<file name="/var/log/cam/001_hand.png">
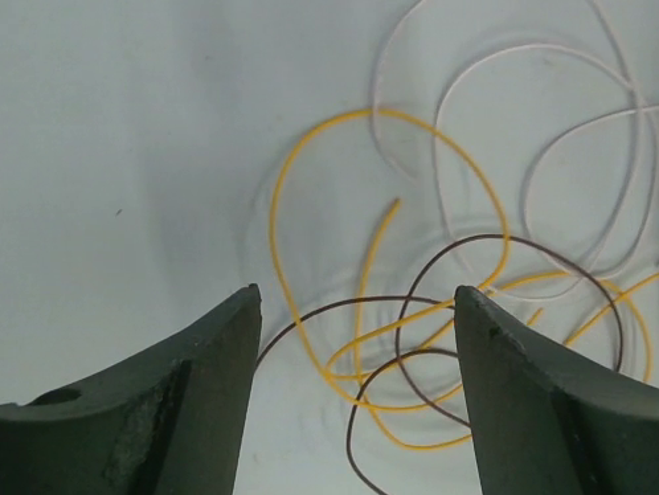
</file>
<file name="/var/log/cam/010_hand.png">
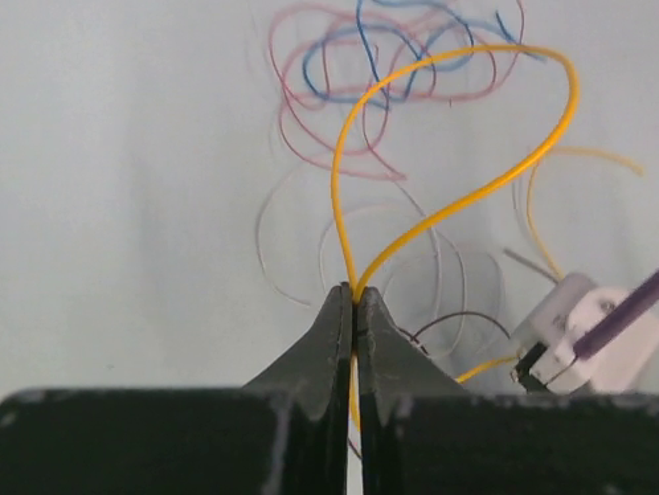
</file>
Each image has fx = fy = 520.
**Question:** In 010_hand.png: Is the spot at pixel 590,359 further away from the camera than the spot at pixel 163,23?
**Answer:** nope

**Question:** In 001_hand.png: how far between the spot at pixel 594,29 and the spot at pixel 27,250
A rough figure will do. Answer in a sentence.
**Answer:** The Euclidean distance from the spot at pixel 594,29 to the spot at pixel 27,250 measures 258mm.

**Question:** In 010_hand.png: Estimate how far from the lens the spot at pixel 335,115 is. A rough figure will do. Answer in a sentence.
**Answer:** The photo places the spot at pixel 335,115 at a depth of 355mm.

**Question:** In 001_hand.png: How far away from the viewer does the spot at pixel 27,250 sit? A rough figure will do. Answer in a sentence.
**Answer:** In camera coordinates, the spot at pixel 27,250 has a depth of 221mm.

